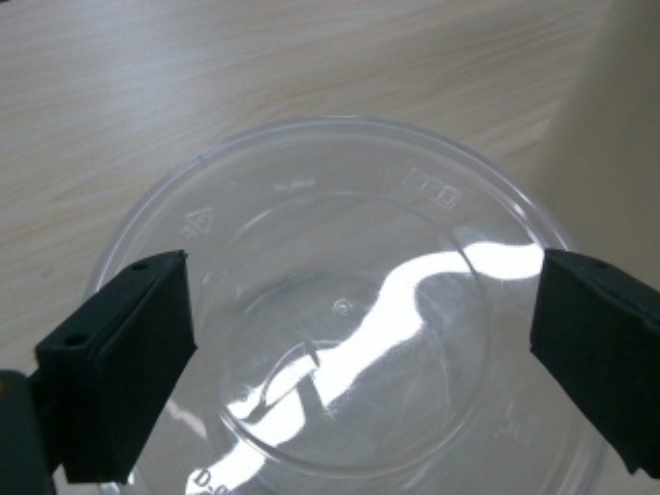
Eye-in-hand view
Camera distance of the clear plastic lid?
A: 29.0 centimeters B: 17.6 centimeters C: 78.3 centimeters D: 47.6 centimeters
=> B: 17.6 centimeters
